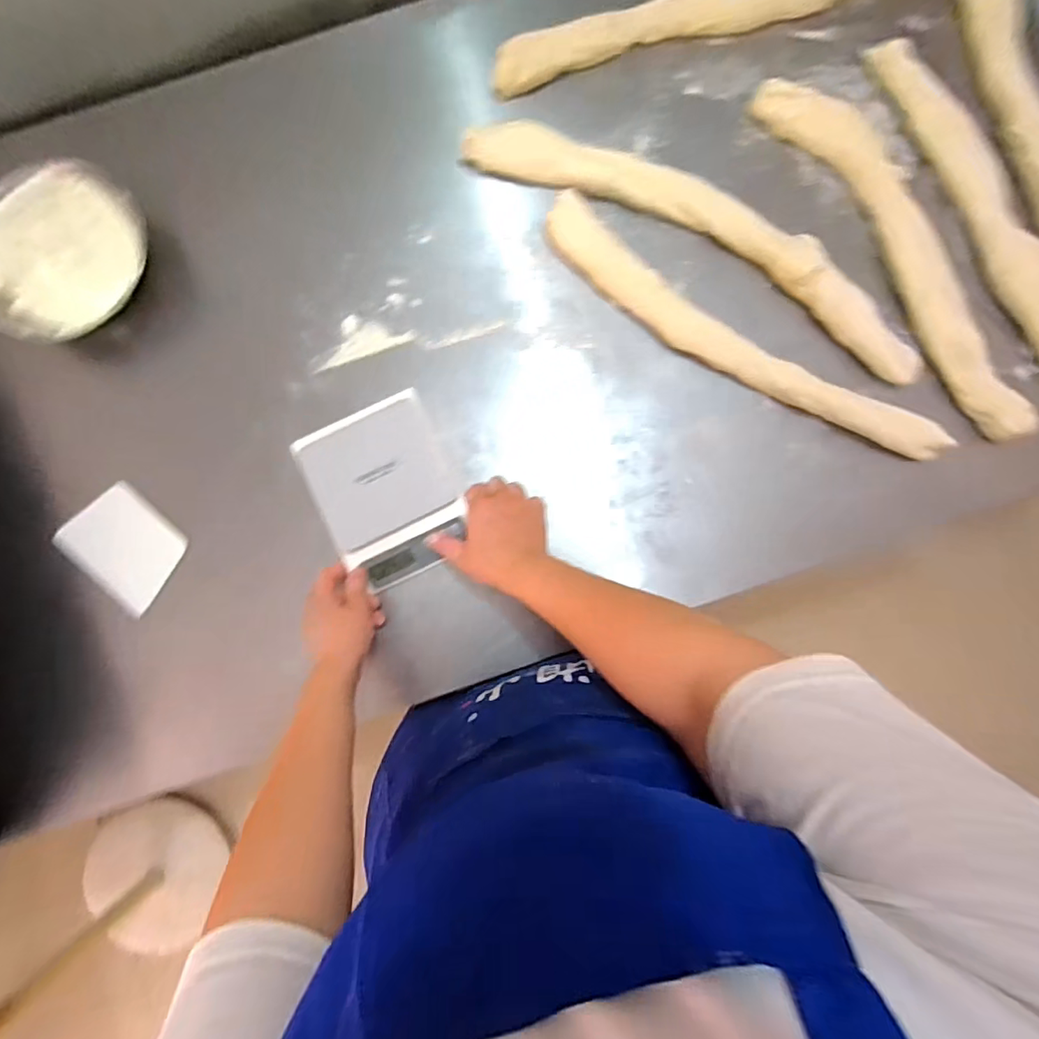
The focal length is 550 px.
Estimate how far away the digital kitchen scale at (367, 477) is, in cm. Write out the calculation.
Opposite edges: (351, 414), (425, 570)
Actual span ~ 18.6 cm
Span in the image = sqrt((425 - 351)**2 + (570 - 414)**2) = 173 px
Distance from the camera = focal length * actual span / span in the image = 550 * 18.6 / 173 = 59.1 cm
